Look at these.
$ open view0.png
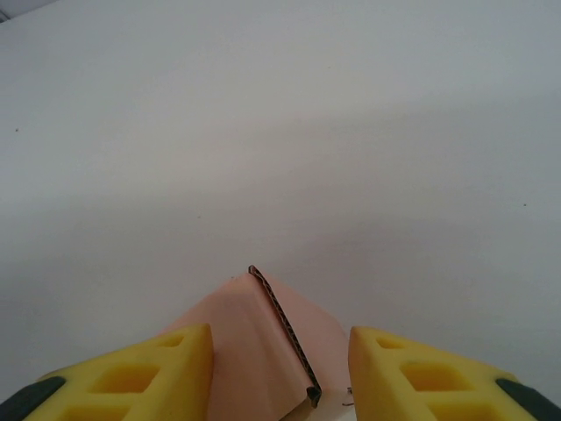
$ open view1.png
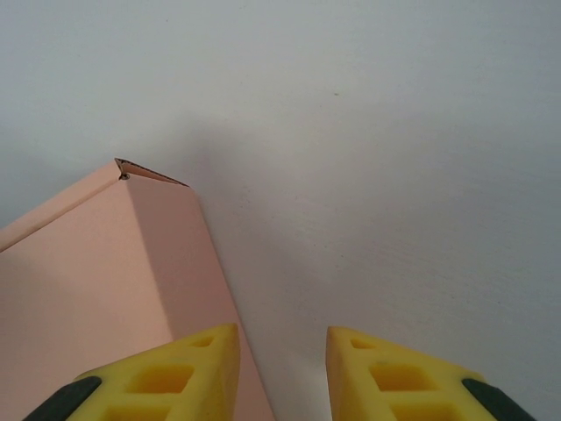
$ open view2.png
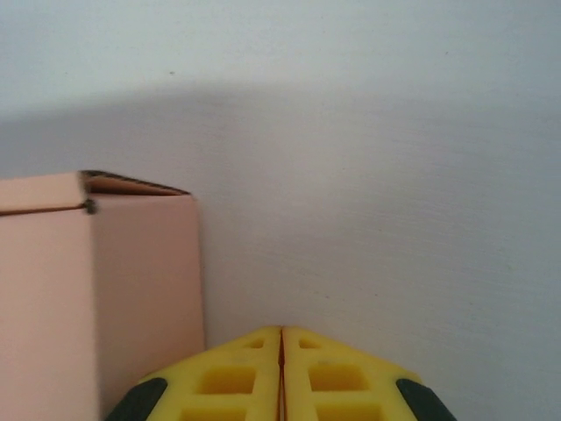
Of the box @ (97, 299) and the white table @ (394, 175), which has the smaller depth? the box
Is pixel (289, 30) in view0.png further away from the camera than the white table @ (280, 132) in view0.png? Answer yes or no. yes
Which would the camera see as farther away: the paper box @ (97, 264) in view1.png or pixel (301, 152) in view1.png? pixel (301, 152) in view1.png
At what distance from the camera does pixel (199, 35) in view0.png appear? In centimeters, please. 35.4 cm
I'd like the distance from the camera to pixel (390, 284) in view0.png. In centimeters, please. 18.0 cm
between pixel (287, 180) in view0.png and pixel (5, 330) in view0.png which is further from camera pixel (5, 330) in view0.png
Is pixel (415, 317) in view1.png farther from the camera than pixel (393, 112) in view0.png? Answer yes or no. no
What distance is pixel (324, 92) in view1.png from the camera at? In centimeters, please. 12.8 cm
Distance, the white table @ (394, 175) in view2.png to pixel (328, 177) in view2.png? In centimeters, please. 1.7 cm
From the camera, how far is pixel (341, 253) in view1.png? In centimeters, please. 11.9 cm
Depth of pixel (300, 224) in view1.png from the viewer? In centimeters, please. 12.5 cm
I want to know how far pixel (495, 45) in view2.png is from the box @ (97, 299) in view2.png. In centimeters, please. 9.9 cm
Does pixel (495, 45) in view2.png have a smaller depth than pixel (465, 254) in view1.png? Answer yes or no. yes
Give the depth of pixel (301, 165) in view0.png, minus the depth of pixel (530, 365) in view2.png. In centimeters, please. 15.9 cm
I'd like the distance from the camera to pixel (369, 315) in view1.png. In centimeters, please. 11.3 cm
